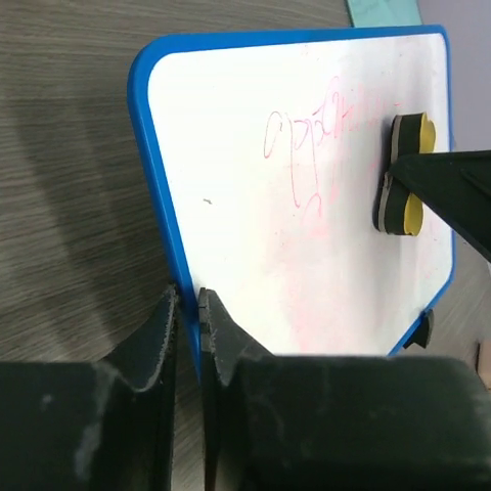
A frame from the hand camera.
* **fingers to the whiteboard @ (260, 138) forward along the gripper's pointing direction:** 5.3 cm.
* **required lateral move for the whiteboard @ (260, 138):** Right.
